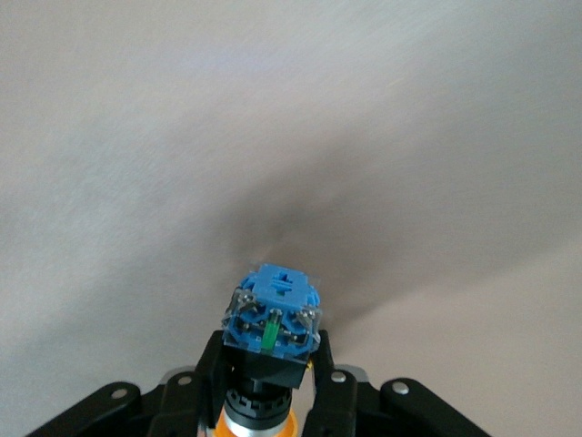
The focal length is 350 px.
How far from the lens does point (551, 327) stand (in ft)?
0.601

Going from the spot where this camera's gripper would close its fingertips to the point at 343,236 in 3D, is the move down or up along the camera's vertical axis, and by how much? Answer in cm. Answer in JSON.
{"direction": "up", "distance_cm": 5.2}

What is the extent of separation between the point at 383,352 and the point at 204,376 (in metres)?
0.108

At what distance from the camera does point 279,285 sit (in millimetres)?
140

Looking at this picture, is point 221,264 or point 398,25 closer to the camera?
point 398,25

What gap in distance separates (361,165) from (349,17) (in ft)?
0.188

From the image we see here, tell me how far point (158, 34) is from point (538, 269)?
200 millimetres

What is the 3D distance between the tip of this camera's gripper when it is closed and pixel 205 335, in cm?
4.4

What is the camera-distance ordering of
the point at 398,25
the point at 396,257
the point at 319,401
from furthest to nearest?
1. the point at 396,257
2. the point at 398,25
3. the point at 319,401

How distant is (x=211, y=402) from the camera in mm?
123

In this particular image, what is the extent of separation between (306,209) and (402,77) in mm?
68

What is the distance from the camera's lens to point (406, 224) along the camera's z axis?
0.163 m

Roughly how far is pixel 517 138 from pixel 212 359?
154mm

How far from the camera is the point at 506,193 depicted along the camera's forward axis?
0.514 ft

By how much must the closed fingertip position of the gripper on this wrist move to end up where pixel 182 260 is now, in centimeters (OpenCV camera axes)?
(-4.3, -4.0, 0.8)

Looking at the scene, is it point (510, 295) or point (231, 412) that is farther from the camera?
point (510, 295)

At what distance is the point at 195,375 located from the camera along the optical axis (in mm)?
119

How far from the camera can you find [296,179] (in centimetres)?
15.6

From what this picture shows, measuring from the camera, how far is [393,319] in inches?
7.21

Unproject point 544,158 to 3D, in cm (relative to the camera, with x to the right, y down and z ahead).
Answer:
(10.9, -2.6, 15.1)

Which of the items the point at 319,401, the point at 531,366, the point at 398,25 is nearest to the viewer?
the point at 319,401

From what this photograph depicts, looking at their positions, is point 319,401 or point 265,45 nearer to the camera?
point 319,401

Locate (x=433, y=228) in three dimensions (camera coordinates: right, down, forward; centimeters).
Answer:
(6.5, 0.4, 16.4)

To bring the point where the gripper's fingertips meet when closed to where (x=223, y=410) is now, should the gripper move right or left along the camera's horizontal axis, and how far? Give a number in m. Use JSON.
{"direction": "left", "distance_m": 0.019}

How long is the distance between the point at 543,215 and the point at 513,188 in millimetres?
21

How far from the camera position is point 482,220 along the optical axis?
16.2cm

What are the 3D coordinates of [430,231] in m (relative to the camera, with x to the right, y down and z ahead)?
(0.064, 0.005, 0.164)
